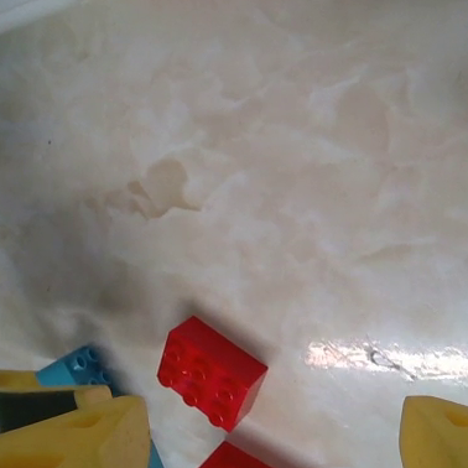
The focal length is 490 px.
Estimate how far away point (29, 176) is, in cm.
28.6
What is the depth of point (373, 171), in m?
0.18
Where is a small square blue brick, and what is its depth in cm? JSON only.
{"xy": [79, 368], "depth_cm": 27.9}
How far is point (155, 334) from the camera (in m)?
0.27
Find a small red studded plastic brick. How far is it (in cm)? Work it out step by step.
Position in the image: (217, 379)
Opposite edges: (187, 403), (229, 342)
Apparent size = √((229 - 187)² + (403 - 342)²) = 74 px
Physical size ≈ 3.7 cm
Depth = focal length × physical size / apparent size = 490 × 3.7 / 74 = 24.5 cm
